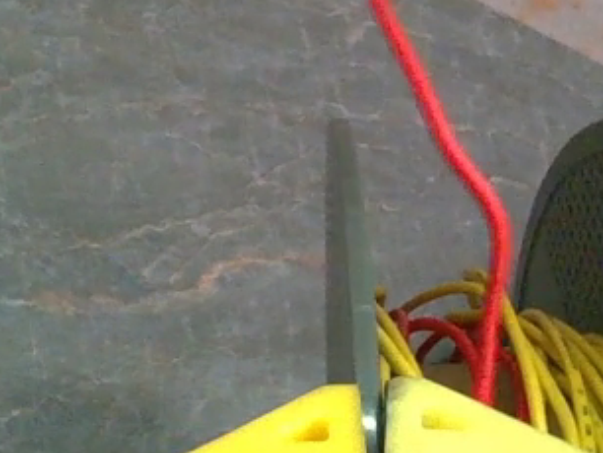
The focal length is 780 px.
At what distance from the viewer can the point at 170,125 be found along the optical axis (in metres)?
0.437

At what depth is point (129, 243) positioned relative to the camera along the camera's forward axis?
0.408 meters

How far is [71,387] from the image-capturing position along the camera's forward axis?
377 millimetres

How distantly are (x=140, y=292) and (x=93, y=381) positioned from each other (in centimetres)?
4.7

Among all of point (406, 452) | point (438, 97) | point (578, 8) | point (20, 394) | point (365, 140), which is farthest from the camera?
point (578, 8)

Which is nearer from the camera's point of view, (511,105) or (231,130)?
(231,130)

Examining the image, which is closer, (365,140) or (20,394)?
(20,394)

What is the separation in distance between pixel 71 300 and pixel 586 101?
423mm

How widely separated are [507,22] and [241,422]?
0.372m

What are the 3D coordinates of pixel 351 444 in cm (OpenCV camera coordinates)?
(0.5, 2.1, 7.7)

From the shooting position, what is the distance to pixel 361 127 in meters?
0.494

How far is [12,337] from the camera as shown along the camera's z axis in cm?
37.3

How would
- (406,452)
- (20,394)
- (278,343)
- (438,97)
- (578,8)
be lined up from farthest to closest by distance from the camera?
(578,8) > (438,97) > (278,343) > (20,394) > (406,452)

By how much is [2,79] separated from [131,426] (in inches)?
7.23

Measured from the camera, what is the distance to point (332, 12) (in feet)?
1.686

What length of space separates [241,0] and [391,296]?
8.11 inches

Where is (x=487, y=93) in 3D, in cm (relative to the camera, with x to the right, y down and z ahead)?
(13.8, -9.8, 55.6)

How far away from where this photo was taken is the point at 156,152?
42.9cm

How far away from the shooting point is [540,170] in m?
0.555

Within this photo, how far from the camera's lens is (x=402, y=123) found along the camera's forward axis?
0.511m

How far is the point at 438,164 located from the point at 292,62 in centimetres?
11.9

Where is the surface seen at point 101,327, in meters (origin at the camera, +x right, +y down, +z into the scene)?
(-0.094, 0.047, 0.391)
